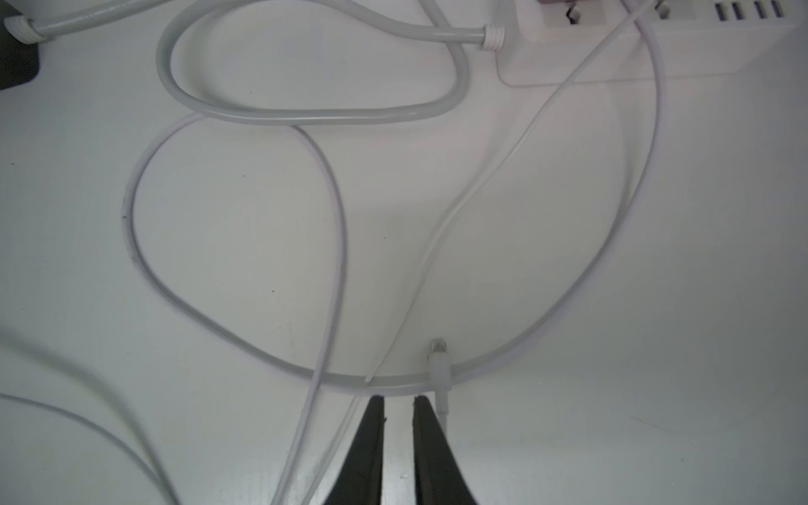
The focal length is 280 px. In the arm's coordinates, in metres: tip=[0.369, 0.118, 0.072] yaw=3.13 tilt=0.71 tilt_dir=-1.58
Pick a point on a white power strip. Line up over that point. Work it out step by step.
White power strip: at (692, 54)
Where the gripper would land: (399, 380)
Error right in the picture ~ 0.173 m
Error up in the picture ~ 0.174 m
Picture right, in the arm's axes = (cos(yaw), sin(yaw)) = (cos(3.13), sin(3.13)) = (-1.000, 0.012)
Picture up, in the arm's axes = (-sin(yaw), cos(yaw)) = (-0.012, -1.000)
Move = error right * picture right + error up * picture up = 0.173 * (-1.000, 0.012) + 0.174 * (-0.012, -1.000) = (-0.175, -0.172) m
New position = tip + move = (0.369, 0.118) + (-0.175, -0.172) = (0.194, -0.054) m
Distance to move = sqrt((-0.175)**2 + (-0.172)**2) = 0.245 m
Lined up already (within 0.02 m)? 0.245 >= 0.02, so no
